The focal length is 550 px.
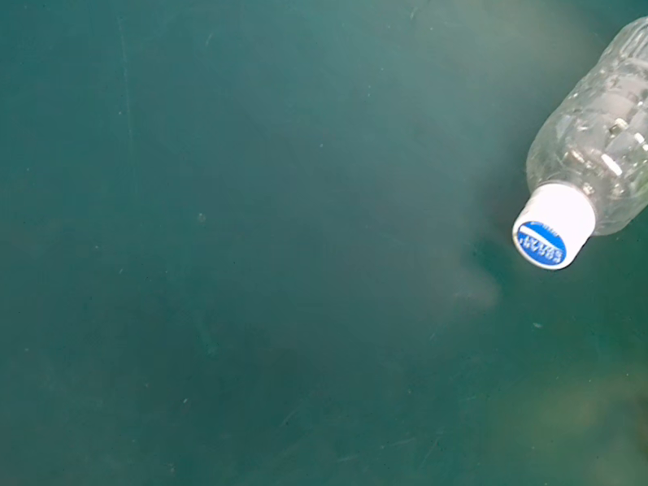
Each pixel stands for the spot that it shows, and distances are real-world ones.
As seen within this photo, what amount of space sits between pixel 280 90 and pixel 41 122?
0.291ft

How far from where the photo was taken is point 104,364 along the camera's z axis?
7.76 inches

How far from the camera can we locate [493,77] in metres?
0.282

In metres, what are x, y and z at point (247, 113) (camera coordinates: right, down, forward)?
(-0.030, -0.051, 0.237)

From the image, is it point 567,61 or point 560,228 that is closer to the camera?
point 560,228

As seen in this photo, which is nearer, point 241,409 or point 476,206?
point 241,409

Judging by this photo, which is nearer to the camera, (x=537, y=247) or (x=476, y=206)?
(x=537, y=247)

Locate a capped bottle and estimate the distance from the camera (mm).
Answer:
(619, 130), 213 mm

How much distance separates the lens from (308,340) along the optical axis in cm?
21.5

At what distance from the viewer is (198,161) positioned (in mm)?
225

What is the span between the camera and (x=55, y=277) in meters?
0.201

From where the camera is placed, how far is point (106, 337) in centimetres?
20.0

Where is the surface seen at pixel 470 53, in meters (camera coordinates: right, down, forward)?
(0.080, -0.096, 0.283)

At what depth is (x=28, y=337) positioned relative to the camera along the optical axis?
19.4cm

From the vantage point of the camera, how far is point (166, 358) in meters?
0.202

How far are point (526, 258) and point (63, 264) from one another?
191 millimetres

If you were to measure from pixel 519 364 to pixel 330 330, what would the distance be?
0.088m

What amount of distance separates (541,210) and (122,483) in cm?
17.6
